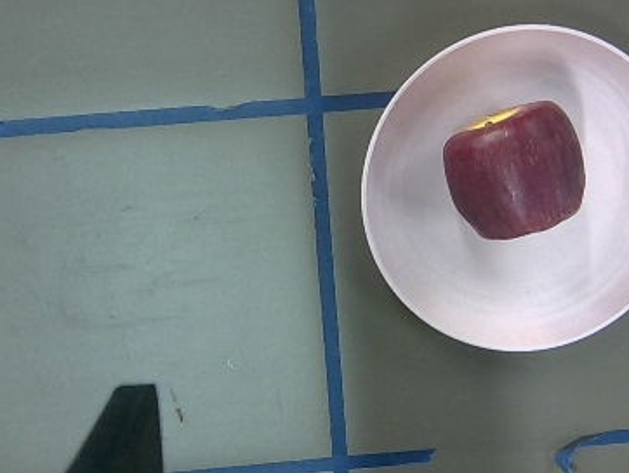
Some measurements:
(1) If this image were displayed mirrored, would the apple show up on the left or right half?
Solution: left
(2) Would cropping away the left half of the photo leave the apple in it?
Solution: yes
